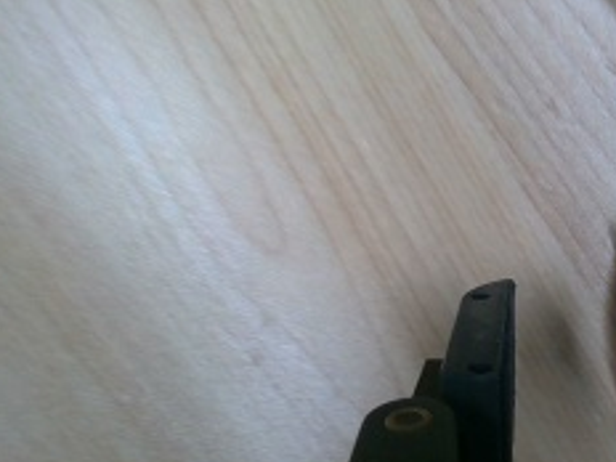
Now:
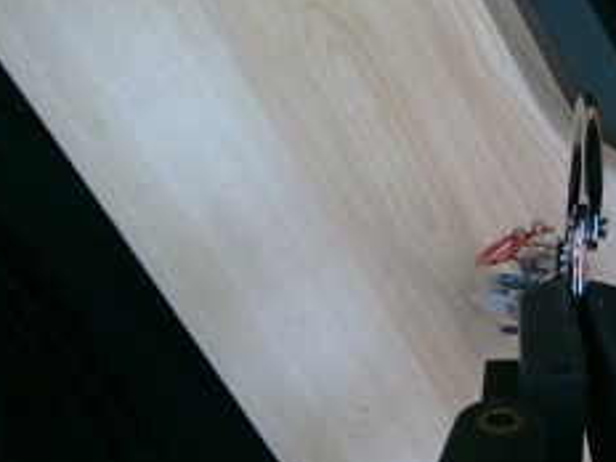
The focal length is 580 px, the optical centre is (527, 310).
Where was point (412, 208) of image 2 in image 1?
[224, 203]
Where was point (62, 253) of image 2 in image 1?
out of view
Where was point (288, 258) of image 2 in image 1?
out of view
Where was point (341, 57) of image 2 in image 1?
out of view
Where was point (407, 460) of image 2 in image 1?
out of view
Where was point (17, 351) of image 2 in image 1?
out of view
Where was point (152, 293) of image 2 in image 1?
out of view
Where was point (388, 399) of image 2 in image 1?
out of view
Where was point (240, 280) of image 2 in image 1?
out of view
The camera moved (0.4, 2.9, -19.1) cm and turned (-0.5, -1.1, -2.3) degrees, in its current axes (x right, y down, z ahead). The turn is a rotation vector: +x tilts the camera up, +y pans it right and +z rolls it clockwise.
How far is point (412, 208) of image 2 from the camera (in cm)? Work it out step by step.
Same point in image 1: (224, 203)
Lens distortion: small
Corrected for the turn = (224, 203) rotated by (0.5, 1.1, 2.3) degrees = (242, 187)
Parallax in x = 242 - 412 = -170 px
Pixels from centre = 242 - 527 = -285 px
Depth = (focal length * move right - pixels from centre * move ahead) / parallax = (580 * 0.4 - (-285) * (-19.1)) / (-170) = (232 - 5443.5) / (-170) = -5211.5 / (-170) = 30.7 cm
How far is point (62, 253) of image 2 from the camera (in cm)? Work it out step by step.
Same point in image 1: out of view, so can't triangulate
Depth by eye ≈ 31.2 cm
